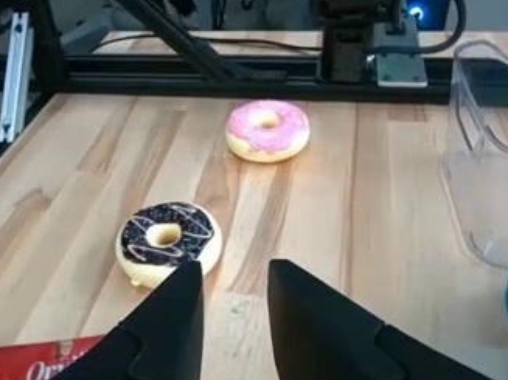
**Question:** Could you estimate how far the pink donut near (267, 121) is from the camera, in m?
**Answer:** 0.506 meters.

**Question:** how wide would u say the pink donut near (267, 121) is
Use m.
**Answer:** 0.078 meters.

